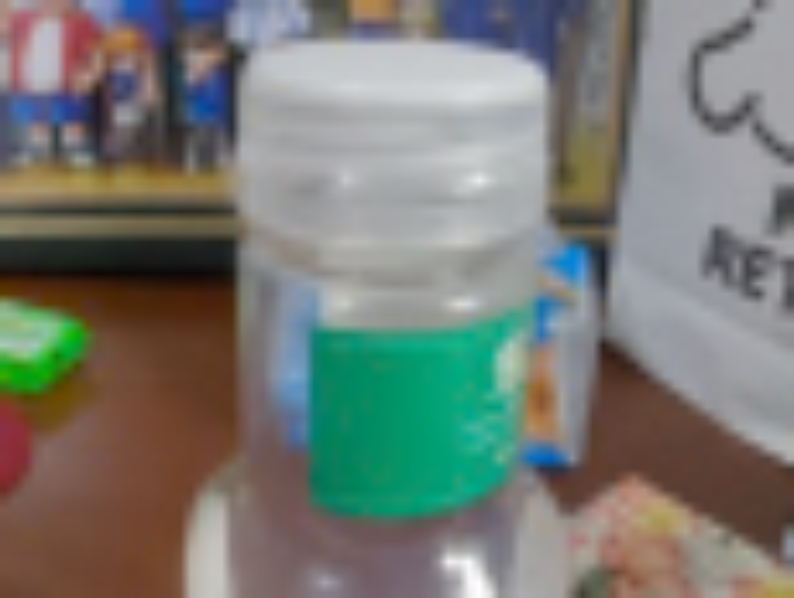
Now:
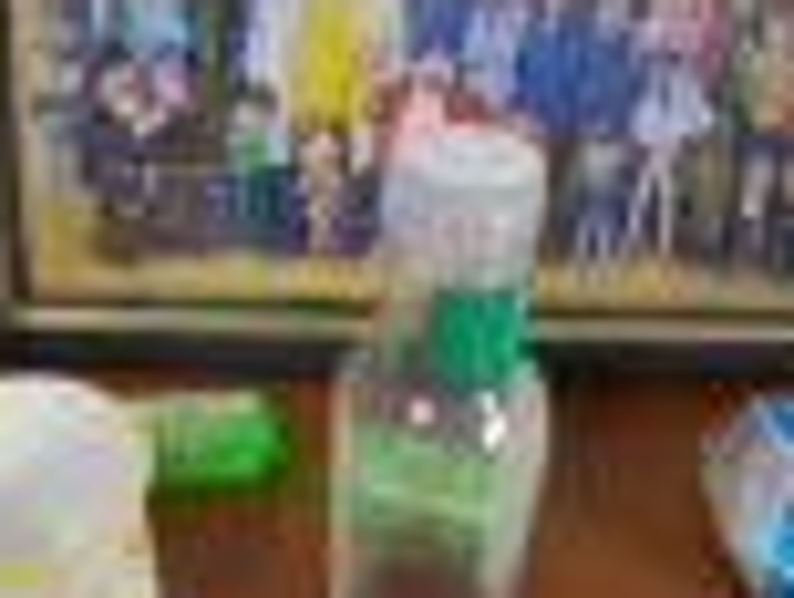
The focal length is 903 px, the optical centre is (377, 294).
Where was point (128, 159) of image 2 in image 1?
out of view
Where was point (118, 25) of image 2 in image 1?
out of view
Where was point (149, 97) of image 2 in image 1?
out of view
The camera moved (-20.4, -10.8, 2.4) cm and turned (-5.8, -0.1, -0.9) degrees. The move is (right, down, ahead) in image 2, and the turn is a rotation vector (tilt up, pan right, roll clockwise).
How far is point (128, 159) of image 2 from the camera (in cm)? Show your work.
Match in image 1: out of view, so can't triangulate
Estimated depth: about 43.3 cm
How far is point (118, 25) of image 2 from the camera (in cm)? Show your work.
Match in image 1: out of view, so can't triangulate
Estimated depth: about 40.9 cm
